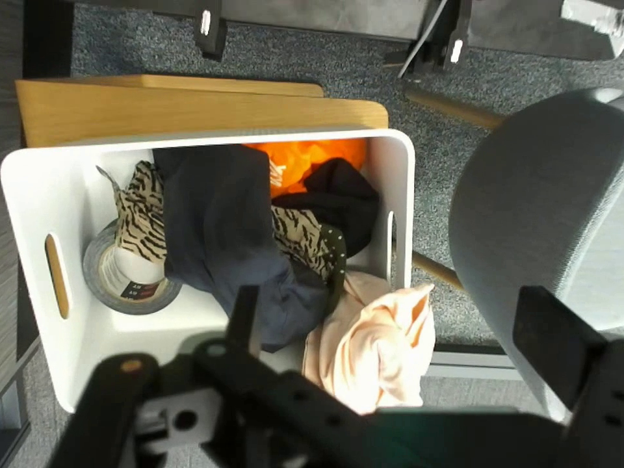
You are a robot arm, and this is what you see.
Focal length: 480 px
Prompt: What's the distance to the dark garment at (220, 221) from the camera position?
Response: approximately 43.3 cm

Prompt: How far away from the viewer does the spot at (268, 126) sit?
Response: approximately 52.2 cm

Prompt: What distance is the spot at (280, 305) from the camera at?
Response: approximately 48.8 cm

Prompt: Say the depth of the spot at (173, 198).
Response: approximately 46.0 cm

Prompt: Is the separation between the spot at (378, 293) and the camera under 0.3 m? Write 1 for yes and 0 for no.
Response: 0

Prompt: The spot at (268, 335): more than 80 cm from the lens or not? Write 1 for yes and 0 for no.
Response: 0

